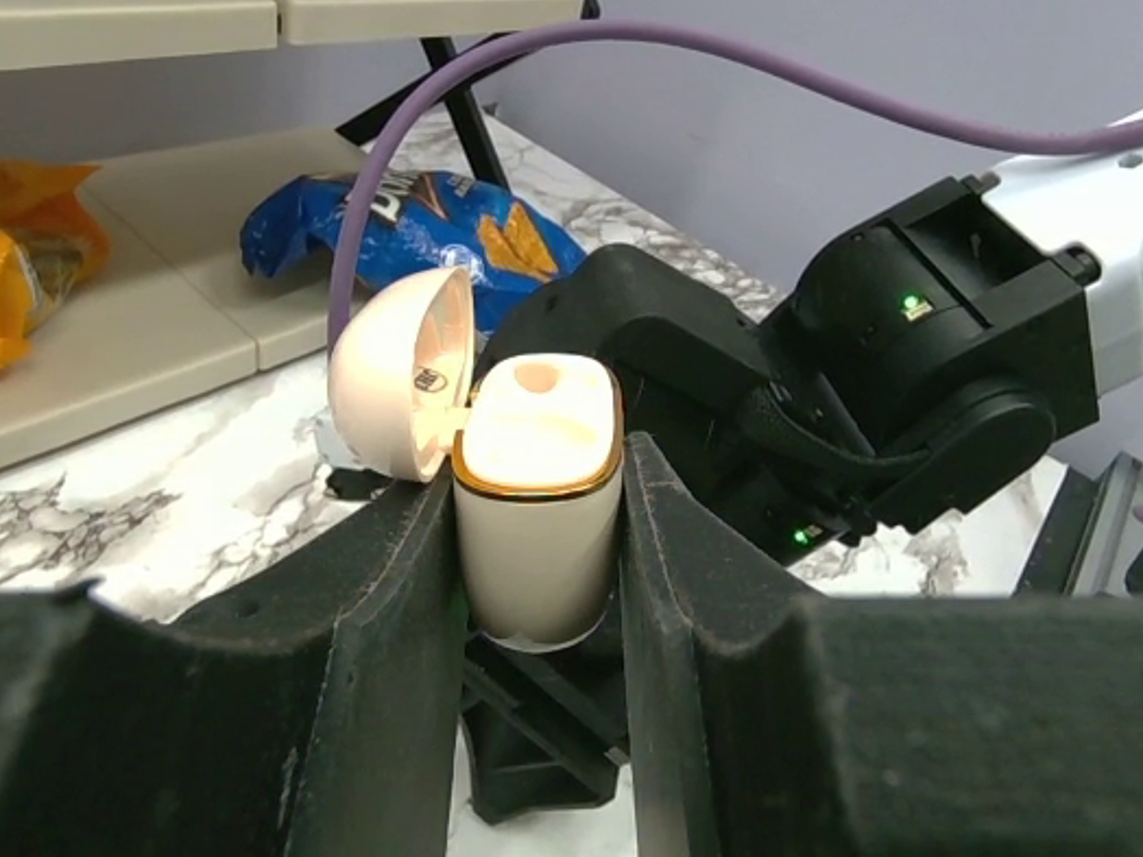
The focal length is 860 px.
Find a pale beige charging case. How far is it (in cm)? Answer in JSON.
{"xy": [531, 443], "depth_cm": 11.2}
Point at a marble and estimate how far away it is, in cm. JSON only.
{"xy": [173, 507], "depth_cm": 44.2}
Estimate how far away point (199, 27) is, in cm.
37.8
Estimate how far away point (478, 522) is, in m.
0.106
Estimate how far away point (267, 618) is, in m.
0.072
